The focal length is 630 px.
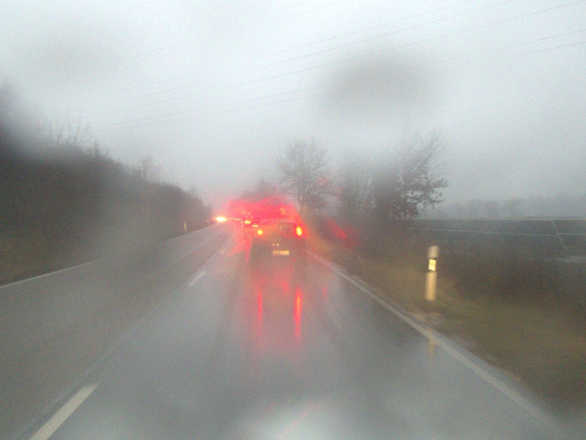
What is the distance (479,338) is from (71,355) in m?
5.15

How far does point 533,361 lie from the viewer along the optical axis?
6856mm

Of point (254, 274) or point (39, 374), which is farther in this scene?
point (254, 274)

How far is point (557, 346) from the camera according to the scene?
7690mm

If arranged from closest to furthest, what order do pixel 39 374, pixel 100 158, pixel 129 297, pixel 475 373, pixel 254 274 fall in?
pixel 39 374 < pixel 475 373 < pixel 129 297 < pixel 254 274 < pixel 100 158

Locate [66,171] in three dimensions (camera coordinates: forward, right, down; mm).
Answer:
(33107, -12054, -2422)

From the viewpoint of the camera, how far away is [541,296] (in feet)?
51.3

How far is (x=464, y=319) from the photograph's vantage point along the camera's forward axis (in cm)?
909

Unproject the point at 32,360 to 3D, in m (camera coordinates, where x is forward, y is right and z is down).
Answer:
(6.59, -2.75, 1.42)

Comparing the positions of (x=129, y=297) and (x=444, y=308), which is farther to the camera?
(x=129, y=297)

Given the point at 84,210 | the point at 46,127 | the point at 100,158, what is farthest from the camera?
the point at 100,158

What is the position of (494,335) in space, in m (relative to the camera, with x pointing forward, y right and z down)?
(8.45, 2.67, 1.47)

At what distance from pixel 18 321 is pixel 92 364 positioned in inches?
123

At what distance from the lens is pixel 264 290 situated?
17662mm

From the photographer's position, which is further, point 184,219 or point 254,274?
point 184,219

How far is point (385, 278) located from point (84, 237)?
22159 millimetres

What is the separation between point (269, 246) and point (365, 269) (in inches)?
110

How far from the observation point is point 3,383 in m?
5.89

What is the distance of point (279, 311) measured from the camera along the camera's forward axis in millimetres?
17728

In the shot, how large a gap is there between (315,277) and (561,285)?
640 centimetres

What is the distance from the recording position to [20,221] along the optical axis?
88.1 ft

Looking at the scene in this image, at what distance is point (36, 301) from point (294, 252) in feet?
26.7

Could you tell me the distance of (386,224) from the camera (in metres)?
38.5
